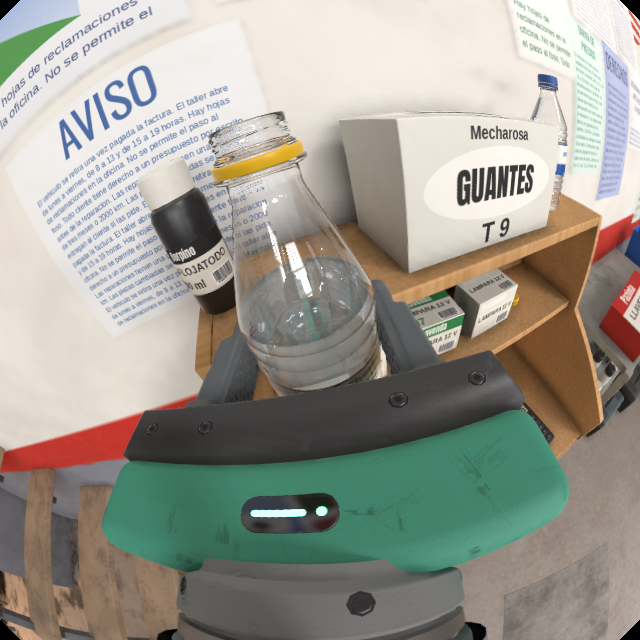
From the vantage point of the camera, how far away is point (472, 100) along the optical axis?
10.01 inches

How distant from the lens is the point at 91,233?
24.1 cm

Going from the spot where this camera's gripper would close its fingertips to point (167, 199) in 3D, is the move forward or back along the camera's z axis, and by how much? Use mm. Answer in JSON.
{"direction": "forward", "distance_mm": 21}

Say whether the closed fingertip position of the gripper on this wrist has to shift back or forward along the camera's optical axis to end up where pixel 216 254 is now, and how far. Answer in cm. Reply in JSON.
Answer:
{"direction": "forward", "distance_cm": 7.0}

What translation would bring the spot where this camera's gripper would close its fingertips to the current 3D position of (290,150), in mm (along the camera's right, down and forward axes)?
(-5, -42, -87)

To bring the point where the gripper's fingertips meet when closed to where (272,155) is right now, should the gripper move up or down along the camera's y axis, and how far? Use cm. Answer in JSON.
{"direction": "up", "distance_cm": 3.9}

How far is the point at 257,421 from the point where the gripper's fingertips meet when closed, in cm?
9.7

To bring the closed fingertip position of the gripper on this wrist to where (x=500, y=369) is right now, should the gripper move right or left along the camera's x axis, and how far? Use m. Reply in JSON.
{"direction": "right", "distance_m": 0.049}

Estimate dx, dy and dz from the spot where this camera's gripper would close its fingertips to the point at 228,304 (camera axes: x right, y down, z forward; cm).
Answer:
(-8.8, -0.9, 10.1)

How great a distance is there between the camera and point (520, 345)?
0.590m

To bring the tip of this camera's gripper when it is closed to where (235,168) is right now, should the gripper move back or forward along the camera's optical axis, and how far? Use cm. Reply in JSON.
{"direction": "back", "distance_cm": 8.9}

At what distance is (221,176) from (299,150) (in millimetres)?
25

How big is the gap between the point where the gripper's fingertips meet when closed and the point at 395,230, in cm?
12.8

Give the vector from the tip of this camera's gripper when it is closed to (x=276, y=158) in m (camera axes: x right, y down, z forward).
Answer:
(-0.009, -0.039, -0.089)

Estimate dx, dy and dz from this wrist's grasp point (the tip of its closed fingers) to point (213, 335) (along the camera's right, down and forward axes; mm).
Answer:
(-98, 21, 86)

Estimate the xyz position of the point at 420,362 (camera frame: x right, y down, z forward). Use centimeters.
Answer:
(3.3, 1.4, 8.2)

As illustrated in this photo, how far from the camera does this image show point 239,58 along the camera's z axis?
0.573 feet

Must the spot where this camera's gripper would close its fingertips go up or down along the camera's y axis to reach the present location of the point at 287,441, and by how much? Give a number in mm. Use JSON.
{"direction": "down", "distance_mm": 34}

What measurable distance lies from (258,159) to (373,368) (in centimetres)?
10.2
